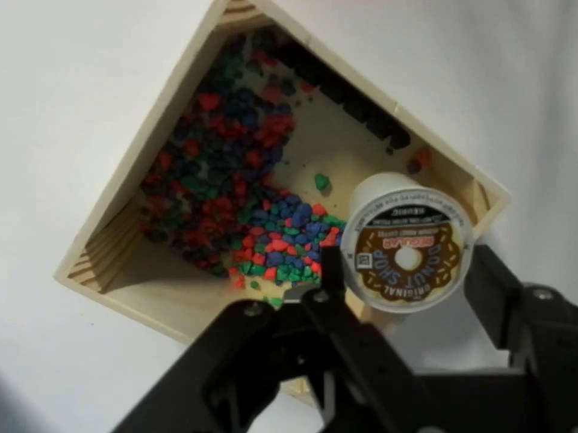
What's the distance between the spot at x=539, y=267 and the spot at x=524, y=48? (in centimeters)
about 12.6 cm
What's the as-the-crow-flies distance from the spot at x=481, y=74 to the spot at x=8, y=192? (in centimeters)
about 24.2 cm
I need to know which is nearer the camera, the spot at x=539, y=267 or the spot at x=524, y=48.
the spot at x=524, y=48
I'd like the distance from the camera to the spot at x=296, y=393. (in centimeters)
about 20.8 cm
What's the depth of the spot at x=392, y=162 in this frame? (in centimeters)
about 22.6 cm
